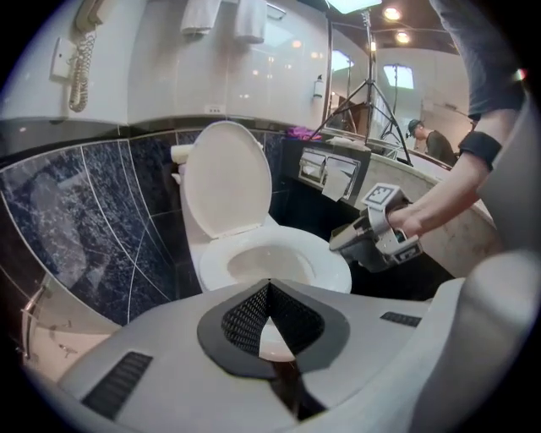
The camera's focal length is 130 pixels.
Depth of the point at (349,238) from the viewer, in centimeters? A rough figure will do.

25

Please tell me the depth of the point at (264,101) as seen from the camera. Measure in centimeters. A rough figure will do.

56

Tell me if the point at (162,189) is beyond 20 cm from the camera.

Yes

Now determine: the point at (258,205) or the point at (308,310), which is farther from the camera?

point at (258,205)

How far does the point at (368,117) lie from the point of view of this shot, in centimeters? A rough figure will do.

57

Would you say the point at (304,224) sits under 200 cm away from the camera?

Yes

